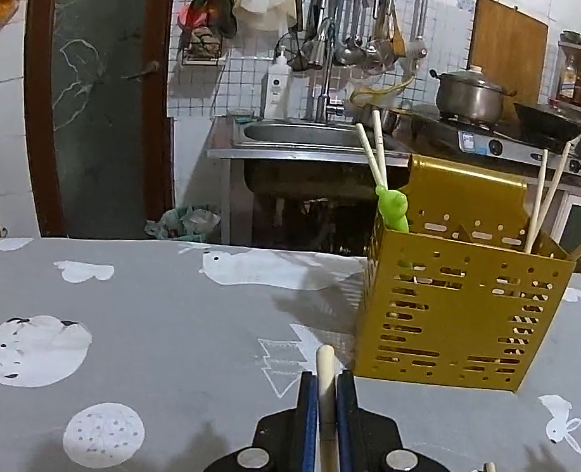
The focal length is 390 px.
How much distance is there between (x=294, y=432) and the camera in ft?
0.257

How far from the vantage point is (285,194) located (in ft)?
3.632

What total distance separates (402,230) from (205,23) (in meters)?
1.294

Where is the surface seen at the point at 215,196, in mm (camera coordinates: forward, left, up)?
(1582, 308, 167)

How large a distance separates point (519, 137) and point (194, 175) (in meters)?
1.277

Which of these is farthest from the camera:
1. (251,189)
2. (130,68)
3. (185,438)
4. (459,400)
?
(130,68)

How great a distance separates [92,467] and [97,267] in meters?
0.253

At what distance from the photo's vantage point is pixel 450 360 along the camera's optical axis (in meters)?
0.276

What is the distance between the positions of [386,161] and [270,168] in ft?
1.029

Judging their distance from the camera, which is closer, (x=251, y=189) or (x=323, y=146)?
(x=323, y=146)

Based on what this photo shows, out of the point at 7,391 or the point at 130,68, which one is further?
the point at 130,68

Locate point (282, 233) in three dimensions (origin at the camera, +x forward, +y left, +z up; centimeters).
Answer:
(145.1, 3.0, 1.0)

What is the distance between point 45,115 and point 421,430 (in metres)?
1.673

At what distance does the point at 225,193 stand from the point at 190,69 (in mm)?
664

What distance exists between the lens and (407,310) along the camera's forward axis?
0.264 metres

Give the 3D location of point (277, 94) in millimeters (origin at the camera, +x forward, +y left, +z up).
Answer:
(1388, 56, 527)

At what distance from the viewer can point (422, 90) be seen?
1.480 meters

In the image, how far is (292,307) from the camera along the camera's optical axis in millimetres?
368

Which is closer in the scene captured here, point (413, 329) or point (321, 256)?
point (413, 329)

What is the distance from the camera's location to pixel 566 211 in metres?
1.175

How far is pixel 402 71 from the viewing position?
1432mm

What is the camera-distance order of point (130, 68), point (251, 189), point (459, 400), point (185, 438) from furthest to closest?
point (130, 68), point (251, 189), point (459, 400), point (185, 438)

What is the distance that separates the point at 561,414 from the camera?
248mm
